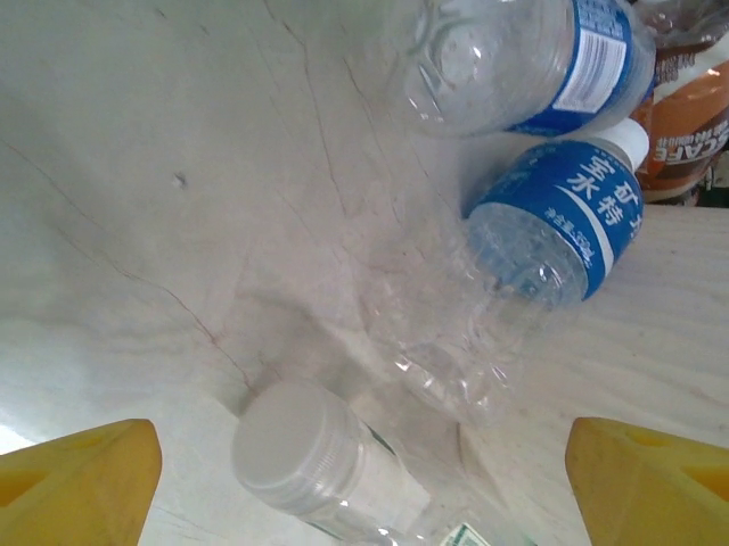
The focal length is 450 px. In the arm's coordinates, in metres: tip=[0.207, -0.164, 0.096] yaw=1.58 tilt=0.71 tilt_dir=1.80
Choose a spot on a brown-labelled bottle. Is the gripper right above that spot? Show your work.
Brown-labelled bottle: at (684, 114)
Going straight down, the gripper lands at: (210, 324)
Offset right in the image ≈ 0.233 m
Offset up in the image ≈ 0.070 m
Image right, in the arm's axes = (cos(yaw), sin(yaw)) = (cos(1.58), sin(1.58)) = (-0.009, 1.000)
Image up, in the arm's axes = (-sin(yaw), cos(yaw)) = (-1.000, -0.009)
Move = offset right × image right + offset up × image up = 0.233 × (-0.009, 1.000) + 0.070 × (-1.000, -0.009) = (-0.072, 0.232) m
Target = tip + move = (0.207, -0.164) + (-0.072, 0.232) = (0.135, 0.068) m
Length of the move = √((-0.072)² + 0.232²) = 0.243 m
Lined up (within 0.02 m)? 0.243 ≥ 0.02, so no
